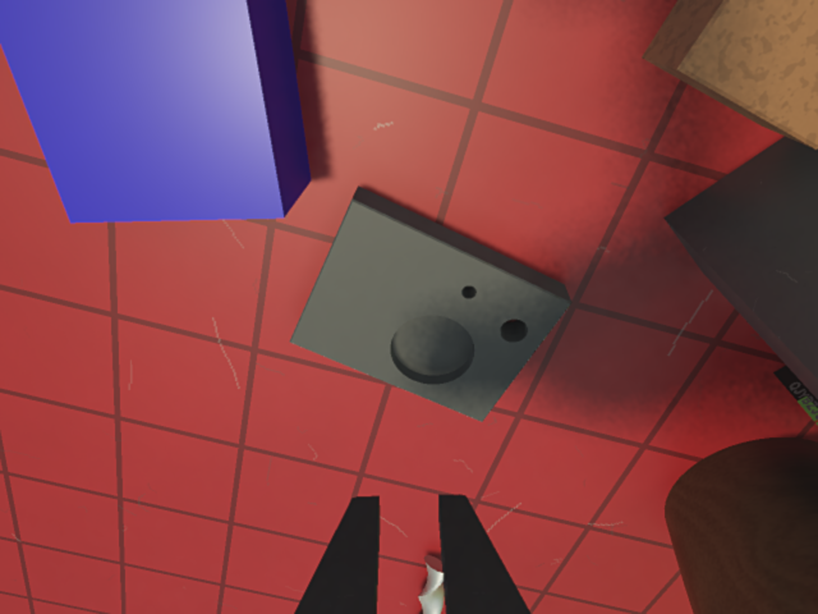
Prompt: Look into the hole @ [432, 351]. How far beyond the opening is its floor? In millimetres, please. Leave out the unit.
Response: 5

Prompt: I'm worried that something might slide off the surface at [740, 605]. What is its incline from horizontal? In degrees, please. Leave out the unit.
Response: 87

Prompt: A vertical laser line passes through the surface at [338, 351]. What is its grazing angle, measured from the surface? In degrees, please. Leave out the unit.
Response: 90

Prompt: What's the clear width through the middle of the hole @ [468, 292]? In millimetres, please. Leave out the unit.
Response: 5

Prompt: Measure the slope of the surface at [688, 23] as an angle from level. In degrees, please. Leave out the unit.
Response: 90

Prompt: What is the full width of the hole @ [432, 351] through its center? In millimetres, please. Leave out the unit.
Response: 28

